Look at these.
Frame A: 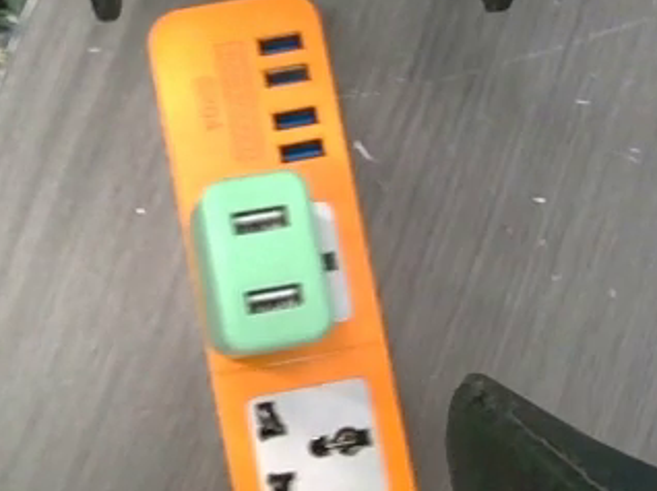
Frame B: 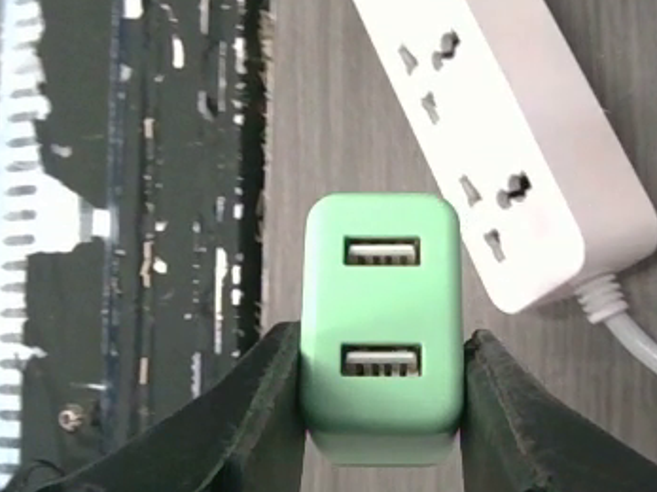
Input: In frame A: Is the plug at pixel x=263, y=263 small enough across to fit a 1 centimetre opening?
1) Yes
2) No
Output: 2) No
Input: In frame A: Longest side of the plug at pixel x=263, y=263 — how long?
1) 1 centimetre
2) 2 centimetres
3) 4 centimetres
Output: 3) 4 centimetres
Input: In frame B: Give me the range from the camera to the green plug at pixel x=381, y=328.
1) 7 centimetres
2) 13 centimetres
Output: 2) 13 centimetres
